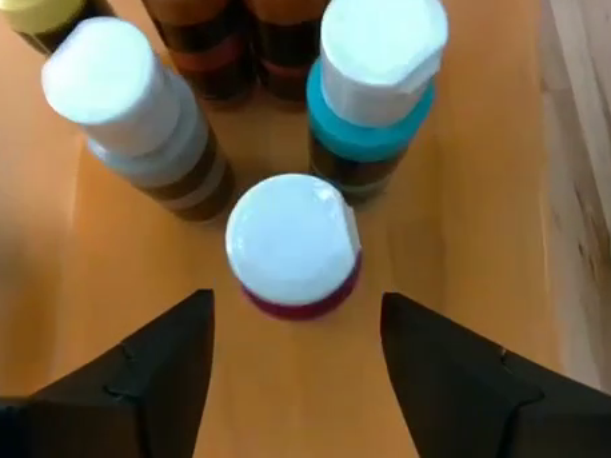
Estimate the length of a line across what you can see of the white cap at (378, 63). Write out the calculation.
True size ≈ 2.5 cm
Edge pixels: (322, 63), (439, 63)
Size in pixels = 439 − 322 = 117 px
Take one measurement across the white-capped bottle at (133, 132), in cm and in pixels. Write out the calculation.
True size ≈ 3.1 cm
Edge pixels: (103, 161), (187, 84)
Size in pixels = √((187 − 103)² + (161 − 84)²) = 114 px
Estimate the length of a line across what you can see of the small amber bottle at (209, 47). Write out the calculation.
True size ≈ 2.9 cm
Edge pixels: (170, 54), (248, 42)
Size in pixels = √((248 − 170)² + (54 − 42)²) = 79 px
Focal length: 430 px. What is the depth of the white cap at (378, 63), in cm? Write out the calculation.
Distance = focal length × true size / size in pixels = 430 × 2.5 / 117 = 9.2 cm
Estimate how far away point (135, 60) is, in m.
0.10
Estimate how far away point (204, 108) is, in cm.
20.0
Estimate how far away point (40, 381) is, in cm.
18.7
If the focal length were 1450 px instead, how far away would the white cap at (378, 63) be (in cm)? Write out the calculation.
Distance = focal length × true size / size in pixels = 1450 × 2.5 / 117 = 31.0 cm
